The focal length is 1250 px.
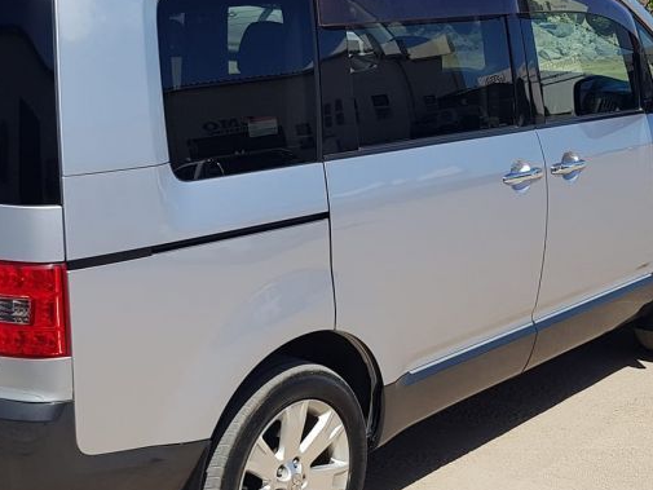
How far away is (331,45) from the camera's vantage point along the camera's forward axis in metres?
3.87

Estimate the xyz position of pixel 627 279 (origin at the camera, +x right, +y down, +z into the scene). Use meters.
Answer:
(1.31, 0.15, 5.47)

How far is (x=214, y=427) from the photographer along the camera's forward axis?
137 inches

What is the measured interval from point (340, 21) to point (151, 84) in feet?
2.75

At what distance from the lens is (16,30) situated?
3096 mm

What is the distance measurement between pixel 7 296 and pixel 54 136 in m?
0.42

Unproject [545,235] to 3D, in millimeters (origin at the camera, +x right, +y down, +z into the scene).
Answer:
(831, -34, 4781)

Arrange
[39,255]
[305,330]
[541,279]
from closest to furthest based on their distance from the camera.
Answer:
[39,255], [305,330], [541,279]

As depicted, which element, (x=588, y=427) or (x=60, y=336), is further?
(x=588, y=427)

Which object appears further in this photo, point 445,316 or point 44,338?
point 445,316

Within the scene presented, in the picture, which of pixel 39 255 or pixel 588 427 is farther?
pixel 588 427

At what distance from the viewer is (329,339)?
13.1ft

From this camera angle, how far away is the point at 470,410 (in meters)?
5.59

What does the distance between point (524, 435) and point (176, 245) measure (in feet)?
8.11

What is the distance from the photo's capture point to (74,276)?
311 cm

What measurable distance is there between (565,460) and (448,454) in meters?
0.47

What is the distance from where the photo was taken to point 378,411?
4.22 m

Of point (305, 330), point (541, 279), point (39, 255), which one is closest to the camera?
point (39, 255)

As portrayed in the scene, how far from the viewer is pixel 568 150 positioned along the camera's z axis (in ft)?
16.0

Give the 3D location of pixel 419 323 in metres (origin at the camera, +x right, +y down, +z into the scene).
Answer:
(0.32, 0.27, 4.24)

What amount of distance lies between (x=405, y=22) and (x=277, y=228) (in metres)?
0.97

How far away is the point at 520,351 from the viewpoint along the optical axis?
482 cm

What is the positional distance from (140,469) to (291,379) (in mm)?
585
